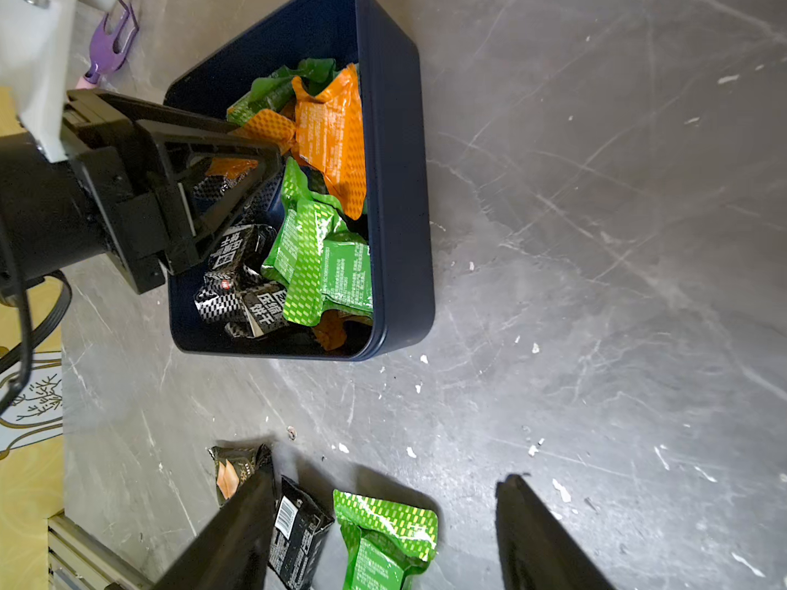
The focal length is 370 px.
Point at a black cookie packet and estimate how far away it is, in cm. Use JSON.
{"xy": [302, 522], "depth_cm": 25.6}
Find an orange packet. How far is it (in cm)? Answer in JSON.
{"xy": [331, 150], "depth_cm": 20.7}
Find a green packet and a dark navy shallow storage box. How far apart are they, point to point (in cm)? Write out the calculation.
Green packet: at (390, 531), depth ~ 22.5 cm
Dark navy shallow storage box: at (331, 22), depth ~ 21.6 cm
Offset across the image ~ 28.5 cm
Depth offset = 22.5 - 21.6 = 0.9 cm
Straight-line distance = sqrt(offset across the image**2 + depth offset**2) = sqrt(28.5**2 + 0.9**2) = 28.5 cm
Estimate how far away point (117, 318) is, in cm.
44.5
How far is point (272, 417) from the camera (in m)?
0.298
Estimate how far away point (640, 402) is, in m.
0.168
